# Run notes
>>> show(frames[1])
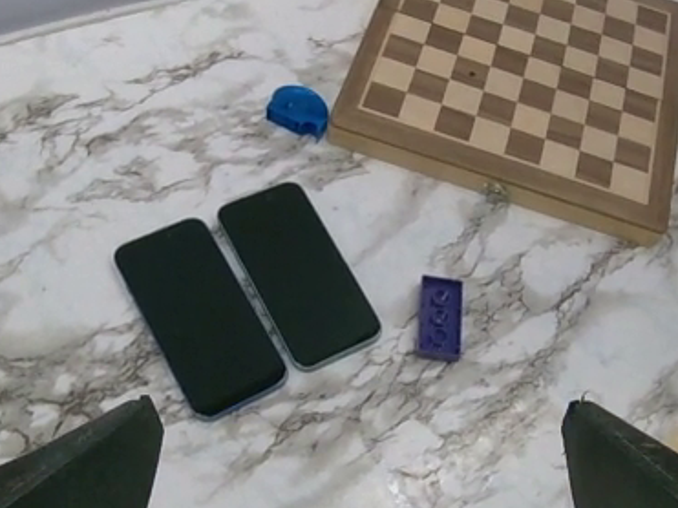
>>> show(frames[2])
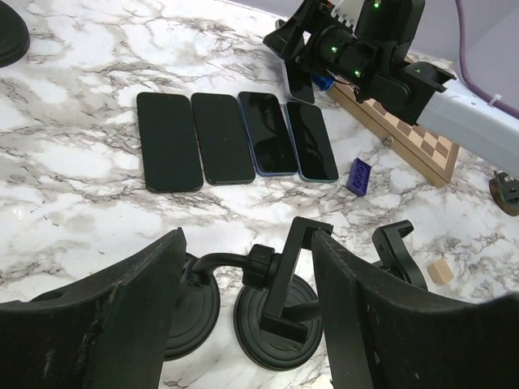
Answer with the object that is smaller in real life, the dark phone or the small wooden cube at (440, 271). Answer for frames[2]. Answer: the small wooden cube
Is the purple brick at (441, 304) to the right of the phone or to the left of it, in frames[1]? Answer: right
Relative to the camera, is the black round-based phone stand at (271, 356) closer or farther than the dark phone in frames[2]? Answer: closer
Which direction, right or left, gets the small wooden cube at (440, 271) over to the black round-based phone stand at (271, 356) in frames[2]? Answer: left
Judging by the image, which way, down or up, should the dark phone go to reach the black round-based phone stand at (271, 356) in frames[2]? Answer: down
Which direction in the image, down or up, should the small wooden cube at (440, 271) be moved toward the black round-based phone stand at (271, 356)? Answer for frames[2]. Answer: down
